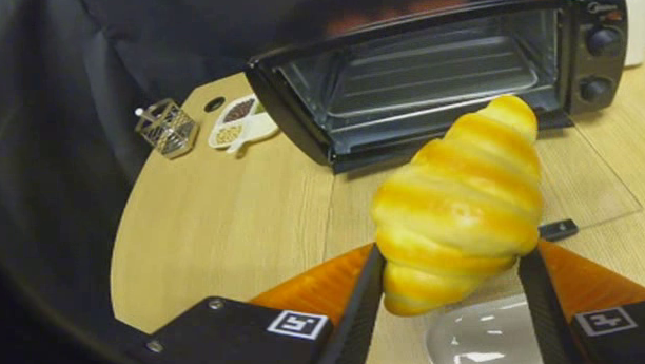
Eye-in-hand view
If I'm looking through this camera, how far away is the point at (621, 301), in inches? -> 2.7
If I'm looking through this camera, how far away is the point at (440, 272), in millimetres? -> 121
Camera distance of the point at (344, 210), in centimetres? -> 38.1
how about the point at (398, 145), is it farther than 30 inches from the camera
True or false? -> false
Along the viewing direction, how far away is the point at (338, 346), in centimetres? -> 8.6
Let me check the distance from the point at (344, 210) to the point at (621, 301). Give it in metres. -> 0.318
